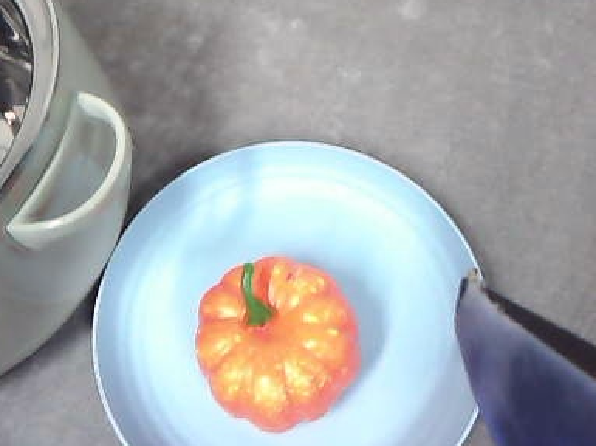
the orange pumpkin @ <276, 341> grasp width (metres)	0.073
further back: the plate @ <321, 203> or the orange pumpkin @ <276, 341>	plate
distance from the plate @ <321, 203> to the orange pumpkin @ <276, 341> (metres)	0.105
